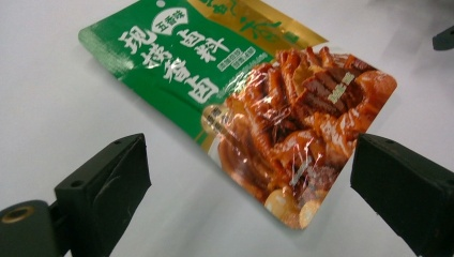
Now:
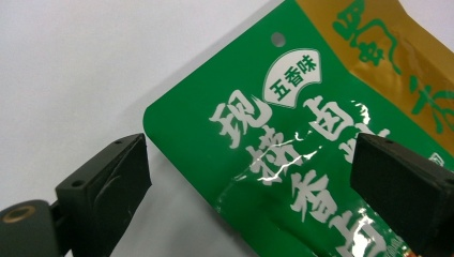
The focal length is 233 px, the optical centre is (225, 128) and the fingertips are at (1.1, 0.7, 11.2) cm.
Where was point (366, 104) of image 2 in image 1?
[214, 30]
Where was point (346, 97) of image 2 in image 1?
[203, 29]
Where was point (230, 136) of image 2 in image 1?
[130, 48]
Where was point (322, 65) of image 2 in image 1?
[188, 15]
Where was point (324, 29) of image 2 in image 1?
out of view
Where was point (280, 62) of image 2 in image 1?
[161, 13]
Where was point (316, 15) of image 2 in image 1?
out of view
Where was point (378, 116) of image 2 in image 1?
[219, 34]
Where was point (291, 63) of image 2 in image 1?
[169, 14]
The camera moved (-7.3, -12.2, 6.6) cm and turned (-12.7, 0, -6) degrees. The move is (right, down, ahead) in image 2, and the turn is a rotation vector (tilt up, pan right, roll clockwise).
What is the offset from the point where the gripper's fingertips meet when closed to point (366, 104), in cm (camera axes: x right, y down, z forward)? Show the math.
Same point in image 1: (214, 30)
Lens distortion: small
Without the rotation = (214, 30) rotated by (12.7, 0, 6) degrees = (227, -39)
Disparity in y = -39 - 104 = -143 px
Pixels from centre = -39 - 128 = -167 px
Depth = (focal length * move down - pixels from centre * move ahead) / disparity = (233 * (-12.2) - (-167) * 6.6) / (-143) = (-2842.6 - (-1102.2)) / (-143) = -1740.4 / (-143) = 12.2 cm
Right of the camera = (x - centre x) * depth / focal length = (366 - 225) * 12.2 / 233 = 7.4 cm
Down from the camera = (y - centre y) * depth / focal length = (104 - 128) * 12.2 / 233 = -1.3 cm
Offset = (right, down, depth) - fingertips = (7.4, -1.3, 12.2) - (1.1, 0.7, 11.2) = (6.3, -2.0, 1.0) cm
If I closed now, would that point be between the fingertips? no
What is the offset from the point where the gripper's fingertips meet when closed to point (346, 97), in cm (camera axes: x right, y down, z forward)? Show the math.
Same point in image 1: (203, 29)
Lens distortion: small
Without the rotation = (203, 29) rotated by (12.7, 0, 6) degrees = (215, -42)
Disparity in y = -42 - 97 = -139 px
Pixels from centre = -42 - 128 = -170 px
Depth = (focal length * move down - pixels from centre * move ahead) / disparity = (233 * (-12.2) - (-170) * 6.6) / (-139) = (-2842.6 - (-1122)) / (-139) = -1720.6 / (-139) = 12.4 cm
Right of the camera = (x - centre x) * depth / focal length = (346 - 225) * 12.4 / 233 = 6.4 cm
Down from the camera = (y - centre y) * depth / focal length = (97 - 128) * 12.4 / 233 = -1.6 cm
Offset = (right, down, depth) - fingertips = (6.4, -1.6, 12.4) - (1.1, 0.7, 11.2) = (5.3, -2.3, 1.2) cm
If I closed now, would that point be between the fingertips? no
